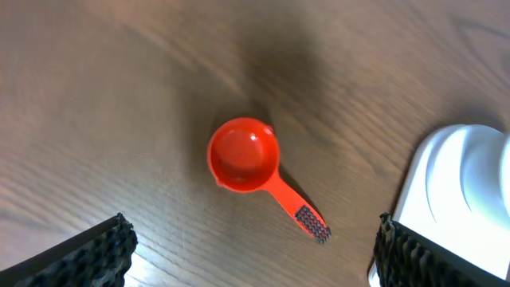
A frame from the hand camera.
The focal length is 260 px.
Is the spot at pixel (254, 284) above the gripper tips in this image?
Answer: No.
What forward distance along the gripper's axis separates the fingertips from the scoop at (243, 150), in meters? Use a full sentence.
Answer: To be level with the scoop at (243, 150), the gripper must still advance 0.157 m.
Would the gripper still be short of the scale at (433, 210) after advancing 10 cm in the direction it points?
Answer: yes
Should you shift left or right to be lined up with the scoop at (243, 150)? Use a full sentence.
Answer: To bring the tool in line with the scoop at (243, 150), nudge it left.
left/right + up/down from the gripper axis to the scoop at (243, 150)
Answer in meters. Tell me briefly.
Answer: Shift 0.013 m to the left and 0.047 m down.
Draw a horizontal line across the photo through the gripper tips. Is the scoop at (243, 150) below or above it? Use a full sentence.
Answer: The scoop at (243, 150) appears above the gripper tips in the photo.
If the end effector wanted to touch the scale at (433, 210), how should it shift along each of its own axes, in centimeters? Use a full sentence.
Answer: You'd move 18.6 cm to the right, 11.1 cm down and 14.2 cm forward.
